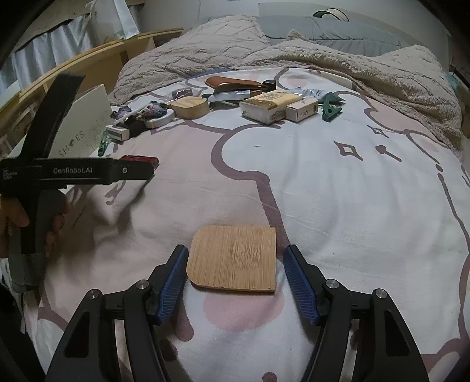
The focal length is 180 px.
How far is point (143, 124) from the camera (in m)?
0.276
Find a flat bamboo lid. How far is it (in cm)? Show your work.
Pixel: (233, 259)
Edge pixels: (188, 257), (276, 259)
Apparent span = sqrt((276 - 188)^2 + (259 - 257)^2) = 88 px
Actual span: about 5.2 cm
Distance = focal length * actual span / apparent span = 180 * 5.2 / 88 = 10.6 cm
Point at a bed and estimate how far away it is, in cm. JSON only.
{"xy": [338, 182], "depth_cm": 13.3}
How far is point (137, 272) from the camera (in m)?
0.103
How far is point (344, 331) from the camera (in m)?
0.045
